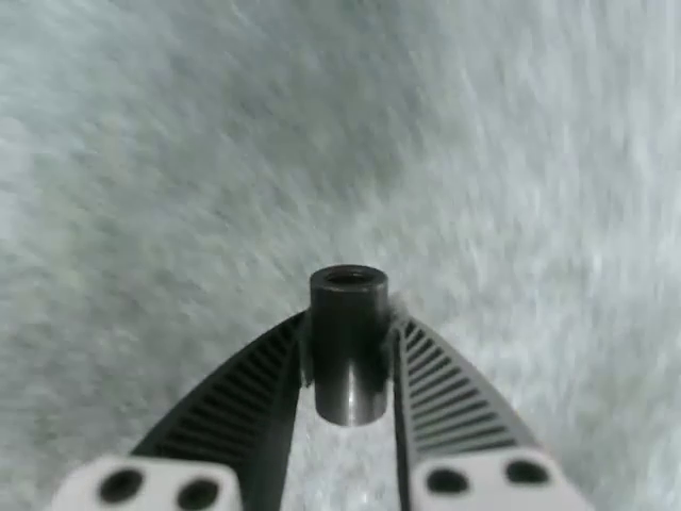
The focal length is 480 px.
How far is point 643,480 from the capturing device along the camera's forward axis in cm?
23.1

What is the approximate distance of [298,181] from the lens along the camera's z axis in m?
0.178

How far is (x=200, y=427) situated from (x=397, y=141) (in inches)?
5.32

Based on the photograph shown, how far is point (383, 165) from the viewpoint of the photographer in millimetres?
187

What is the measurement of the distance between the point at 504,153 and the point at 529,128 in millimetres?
16

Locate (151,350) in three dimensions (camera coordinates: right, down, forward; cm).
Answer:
(-6.6, 3.3, 16.7)

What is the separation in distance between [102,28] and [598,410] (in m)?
0.253

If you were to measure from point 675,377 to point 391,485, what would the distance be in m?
0.151

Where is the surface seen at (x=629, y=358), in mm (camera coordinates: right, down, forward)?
(135, 48, 224)

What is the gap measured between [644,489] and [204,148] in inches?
10.01

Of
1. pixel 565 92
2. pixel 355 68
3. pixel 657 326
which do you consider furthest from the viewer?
pixel 657 326

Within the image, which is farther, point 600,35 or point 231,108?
point 600,35

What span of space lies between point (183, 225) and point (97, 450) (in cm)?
8.2

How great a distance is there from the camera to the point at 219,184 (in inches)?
6.73

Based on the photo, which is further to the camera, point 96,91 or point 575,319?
point 575,319

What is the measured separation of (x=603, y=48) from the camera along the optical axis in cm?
21.2

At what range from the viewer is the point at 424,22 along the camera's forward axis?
0.188 m

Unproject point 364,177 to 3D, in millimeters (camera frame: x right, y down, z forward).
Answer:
(9, -30, 185)

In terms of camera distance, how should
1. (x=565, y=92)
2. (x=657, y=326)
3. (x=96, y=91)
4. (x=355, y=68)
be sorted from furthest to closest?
(x=657, y=326) → (x=565, y=92) → (x=355, y=68) → (x=96, y=91)

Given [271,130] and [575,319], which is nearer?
[271,130]

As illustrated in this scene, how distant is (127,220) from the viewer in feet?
0.537

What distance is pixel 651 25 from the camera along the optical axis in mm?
219

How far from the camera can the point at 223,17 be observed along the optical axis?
16.8 centimetres
